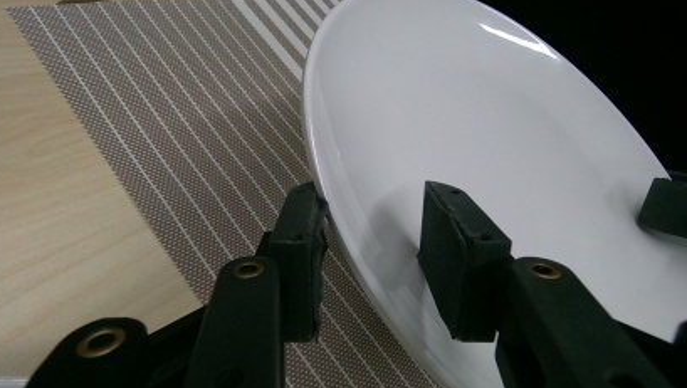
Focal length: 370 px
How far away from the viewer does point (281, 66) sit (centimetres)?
roughly 29.2 centimetres
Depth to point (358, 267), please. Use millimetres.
roughly 91 millimetres
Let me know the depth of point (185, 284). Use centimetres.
roughly 18.0 centimetres
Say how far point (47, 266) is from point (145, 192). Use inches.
roughly 2.1 inches
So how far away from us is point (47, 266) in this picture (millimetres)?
roughly 160 millimetres
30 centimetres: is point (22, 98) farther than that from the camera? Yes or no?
no
